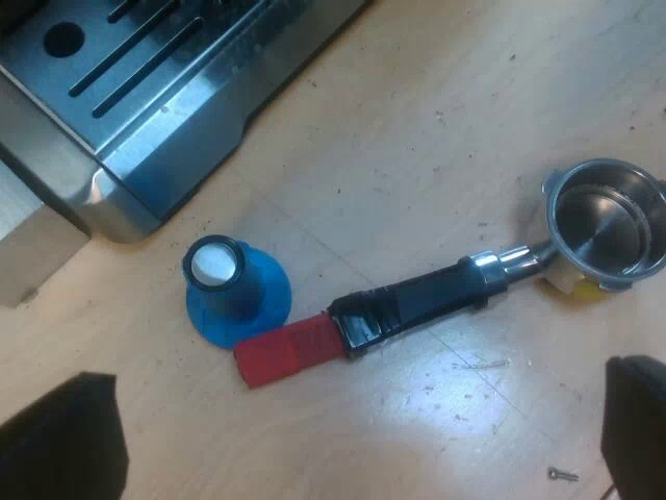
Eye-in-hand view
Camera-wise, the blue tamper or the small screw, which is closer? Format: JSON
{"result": "blue tamper"}
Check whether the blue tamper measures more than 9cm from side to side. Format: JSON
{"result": false}
